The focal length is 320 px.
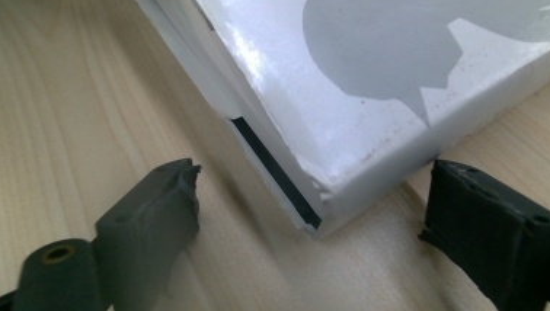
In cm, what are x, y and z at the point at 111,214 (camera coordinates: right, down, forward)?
(-3.2, 1.2, 6.3)

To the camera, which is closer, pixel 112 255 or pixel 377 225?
pixel 112 255

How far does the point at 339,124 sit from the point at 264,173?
0.046 meters

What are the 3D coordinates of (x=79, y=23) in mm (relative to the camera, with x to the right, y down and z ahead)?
(-95, -64, 156)

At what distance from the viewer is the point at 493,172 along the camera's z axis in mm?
109

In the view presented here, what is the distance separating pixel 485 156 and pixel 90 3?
7.69 inches

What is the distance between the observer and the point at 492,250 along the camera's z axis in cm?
6.5

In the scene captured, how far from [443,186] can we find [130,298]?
0.252ft

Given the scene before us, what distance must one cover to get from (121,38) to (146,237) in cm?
12.2

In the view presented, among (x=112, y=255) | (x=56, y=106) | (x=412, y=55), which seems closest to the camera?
(x=112, y=255)

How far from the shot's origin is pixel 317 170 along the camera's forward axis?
6.8cm

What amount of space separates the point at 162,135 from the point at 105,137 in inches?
0.86

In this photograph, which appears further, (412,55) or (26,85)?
(26,85)

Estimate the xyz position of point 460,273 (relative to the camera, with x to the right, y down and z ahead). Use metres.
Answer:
(0.056, 0.036, 0.093)

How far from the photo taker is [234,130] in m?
0.121

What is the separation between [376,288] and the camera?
92 millimetres

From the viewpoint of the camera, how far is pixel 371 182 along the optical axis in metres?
0.077

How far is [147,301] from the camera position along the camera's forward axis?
65 mm

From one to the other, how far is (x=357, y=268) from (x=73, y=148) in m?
0.110

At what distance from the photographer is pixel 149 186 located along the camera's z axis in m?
0.074

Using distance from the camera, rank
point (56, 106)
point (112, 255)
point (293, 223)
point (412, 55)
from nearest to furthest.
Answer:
point (112, 255) → point (412, 55) → point (293, 223) → point (56, 106)

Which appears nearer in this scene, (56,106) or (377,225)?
(377,225)

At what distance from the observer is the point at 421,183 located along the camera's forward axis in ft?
0.354
